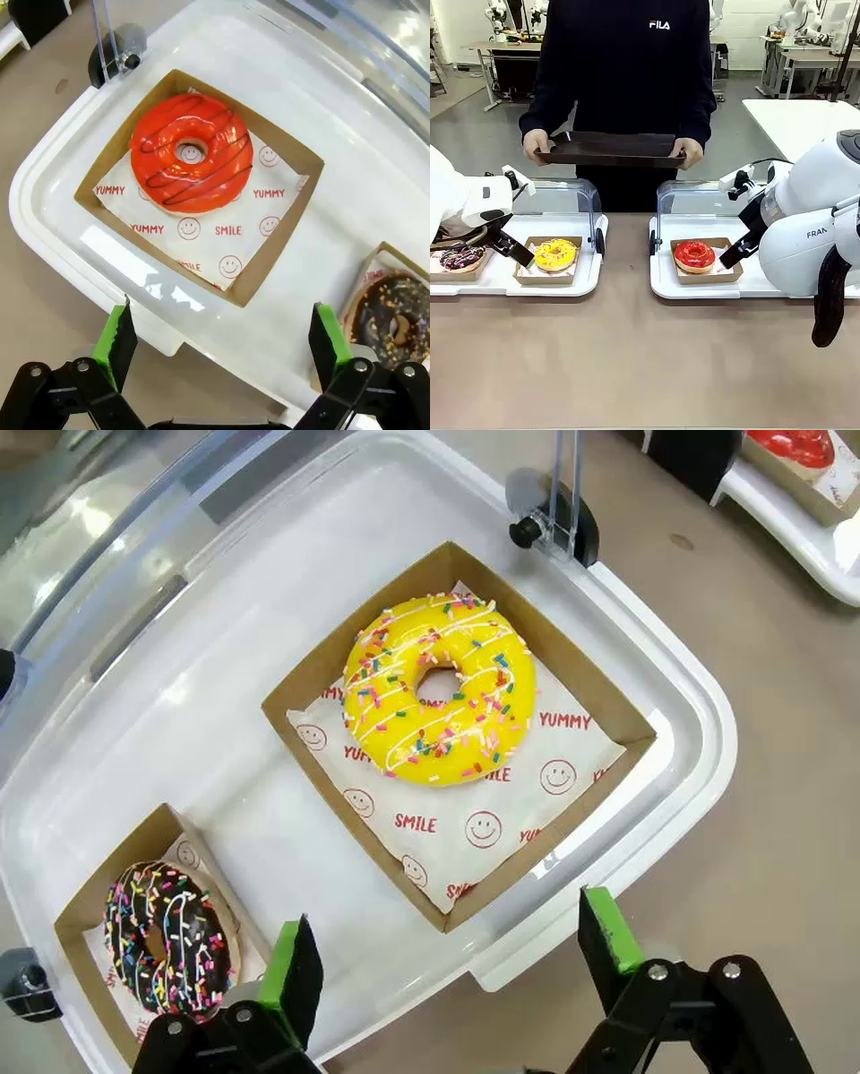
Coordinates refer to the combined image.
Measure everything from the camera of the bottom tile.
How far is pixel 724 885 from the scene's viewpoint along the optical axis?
0.22 meters

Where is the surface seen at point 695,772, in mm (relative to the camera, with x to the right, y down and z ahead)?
(125, 7, 205)

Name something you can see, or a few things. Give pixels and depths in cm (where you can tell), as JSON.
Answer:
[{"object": "open cardboard box", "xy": [552, 830], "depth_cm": 21.8}, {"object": "yellow donut", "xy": [435, 691]}]

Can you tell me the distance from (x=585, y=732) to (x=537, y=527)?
0.10 metres

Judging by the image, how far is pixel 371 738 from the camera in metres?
0.22

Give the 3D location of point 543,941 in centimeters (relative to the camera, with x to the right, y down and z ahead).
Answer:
(5.1, 8.3, 20.4)

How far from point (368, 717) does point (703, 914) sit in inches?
7.75

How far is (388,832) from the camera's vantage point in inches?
9.57

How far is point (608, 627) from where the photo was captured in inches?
9.04

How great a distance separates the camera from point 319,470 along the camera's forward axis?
276 mm

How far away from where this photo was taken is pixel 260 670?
0.27m

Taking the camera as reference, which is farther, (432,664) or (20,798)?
(20,798)

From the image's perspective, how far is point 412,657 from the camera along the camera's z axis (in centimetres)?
22.2

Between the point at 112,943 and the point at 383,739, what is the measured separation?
0.20m

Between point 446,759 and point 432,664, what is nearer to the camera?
point 446,759

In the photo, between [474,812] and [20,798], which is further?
[20,798]

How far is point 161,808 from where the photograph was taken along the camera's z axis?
0.771 ft

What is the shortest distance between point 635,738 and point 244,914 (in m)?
0.22
